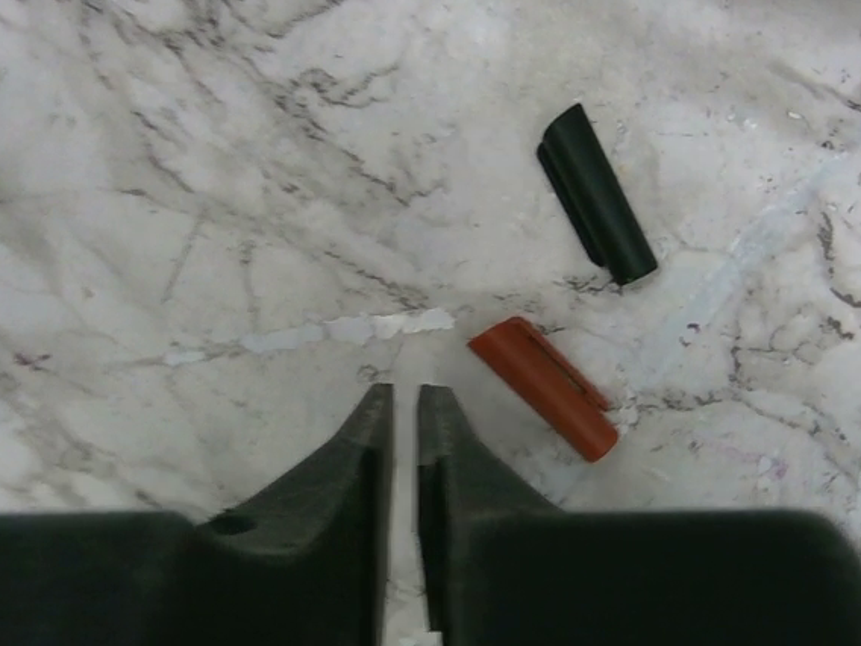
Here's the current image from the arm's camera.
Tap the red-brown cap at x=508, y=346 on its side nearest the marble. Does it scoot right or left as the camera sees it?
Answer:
right
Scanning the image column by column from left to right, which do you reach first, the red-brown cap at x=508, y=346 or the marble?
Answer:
the marble
